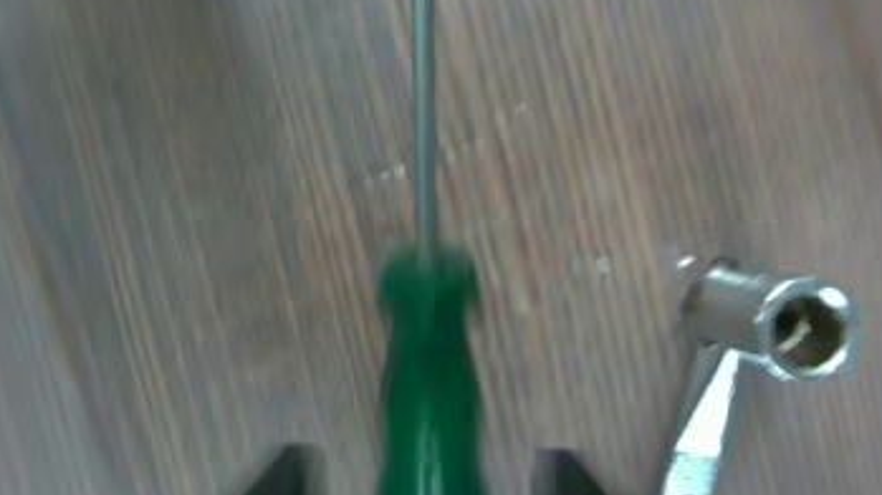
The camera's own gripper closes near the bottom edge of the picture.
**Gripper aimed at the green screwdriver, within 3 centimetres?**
No.

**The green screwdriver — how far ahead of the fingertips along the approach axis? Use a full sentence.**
The along-axis distance from the fingertips to the green screwdriver works out to 5.0 centimetres.

